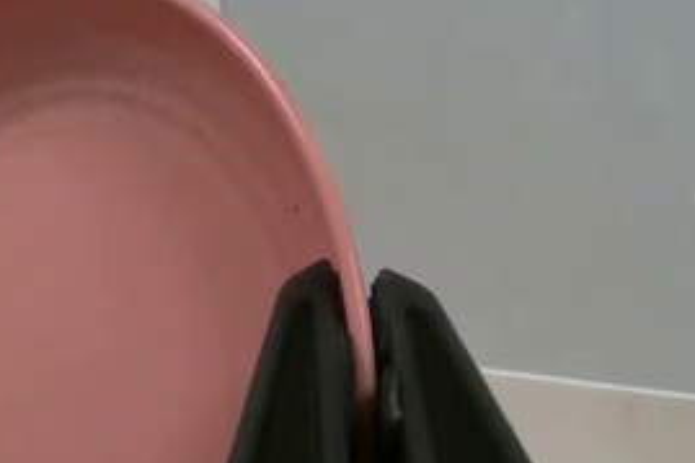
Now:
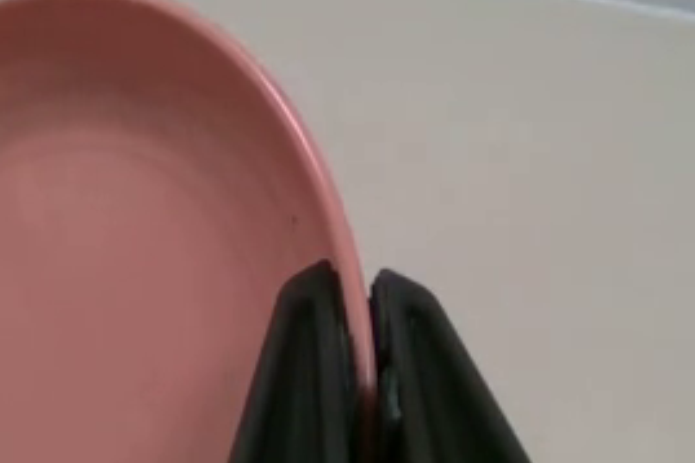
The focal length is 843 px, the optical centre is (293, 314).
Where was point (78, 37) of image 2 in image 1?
moved
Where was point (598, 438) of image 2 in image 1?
out of view
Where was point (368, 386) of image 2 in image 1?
on the gripper
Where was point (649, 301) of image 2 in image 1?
out of view
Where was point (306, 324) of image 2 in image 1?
on the gripper
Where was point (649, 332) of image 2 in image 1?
out of view
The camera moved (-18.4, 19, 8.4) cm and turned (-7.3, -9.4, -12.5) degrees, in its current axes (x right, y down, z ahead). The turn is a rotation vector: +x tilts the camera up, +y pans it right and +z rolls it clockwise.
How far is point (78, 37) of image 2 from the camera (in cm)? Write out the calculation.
Match in image 1: it moved, so can't triangulate
Depth ≈ 15.4 cm
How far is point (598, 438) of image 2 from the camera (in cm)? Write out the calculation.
Match in image 1: out of view, so can't triangulate
Depth ≈ 27.8 cm
